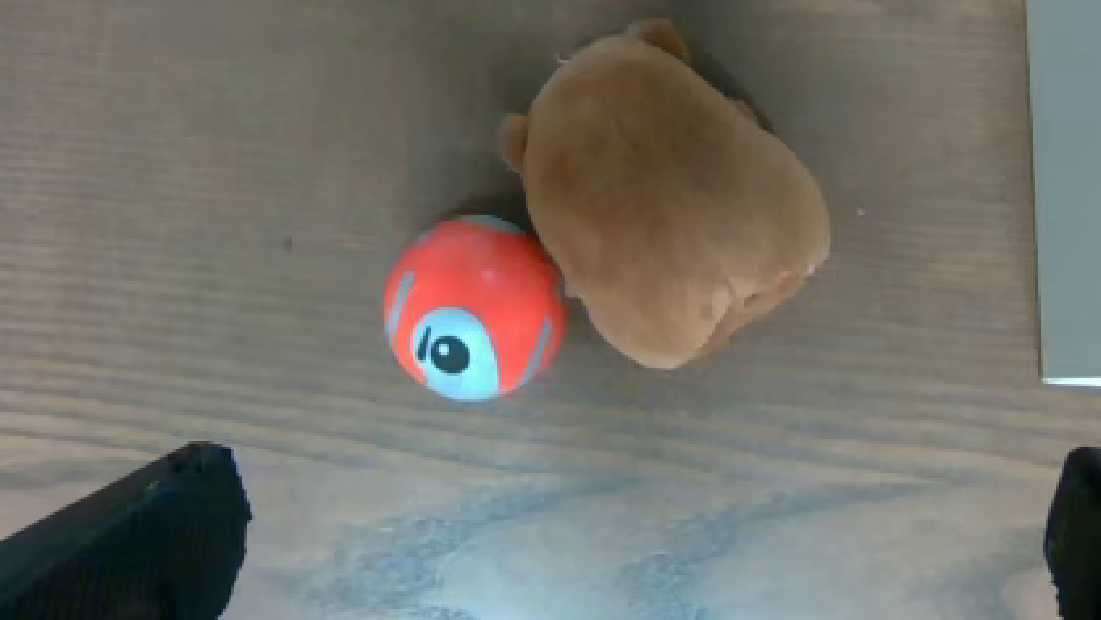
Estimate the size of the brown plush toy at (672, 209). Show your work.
Physical size ≈ 9.6 cm
Endpoints: (566, 64), (752, 318)
Size in the image = √((752 − 566)² + (318 − 64)²) = 315 px
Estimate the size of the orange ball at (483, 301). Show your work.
Physical size ≈ 5.4 cm
Endpoints: (399, 362), (545, 258)
Size in the image = √((545 − 399)² + (362 − 258)²) = 179 px
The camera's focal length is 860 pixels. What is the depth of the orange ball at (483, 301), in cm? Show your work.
Depth = focal length × physical size ÷ size in the image = 860 × 5.4 ÷ 179 = 25.9 cm
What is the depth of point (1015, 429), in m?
0.311
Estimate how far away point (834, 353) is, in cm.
31.4
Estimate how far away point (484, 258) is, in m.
0.263
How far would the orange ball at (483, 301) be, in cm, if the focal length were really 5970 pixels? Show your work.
Depth = focal length × physical size ÷ size in the image = 5970 × 5.4 ÷ 179 = 180.1 cm
